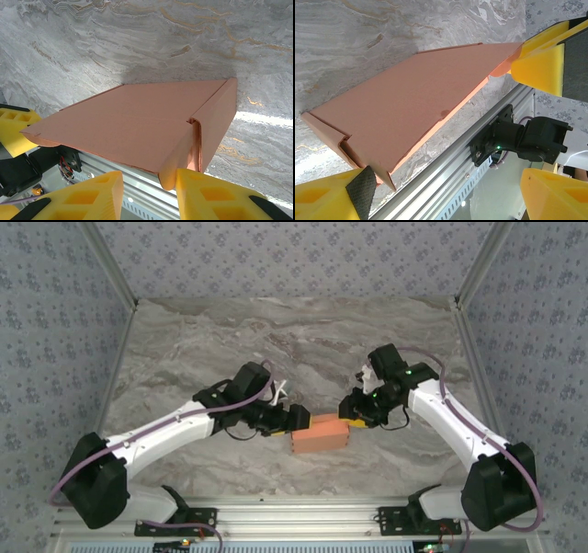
Input: Range to the narrow end panel near (215, 119)? In meters, please. Return JSON.
Output: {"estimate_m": 0.131}
Input: Depth-wise, which is further back, the spot at (144, 104) or the spot at (35, 208)? Return JSON.
Output: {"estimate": "spot at (144, 104)"}
Input: Which is nearer to us in this shot, the spot at (197, 121) or the spot at (169, 169)? Return JSON.
Output: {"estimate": "spot at (169, 169)"}
Input: Along the viewing direction, how far away is the spot at (174, 12)? In meters, please. Return JSON.
Output: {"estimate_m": 0.180}
Input: is the camera less than 0.18m away from the spot at (31, 43)
Return JSON.
Output: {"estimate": false}
Input: The spot at (92, 21) is less than 0.43m from camera, true? Return JSON.
Output: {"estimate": true}
Input: how far apart the spot at (169, 169) and the narrow end panel near (215, 119)
In meters, please. Return JSON.
Output: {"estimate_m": 0.065}
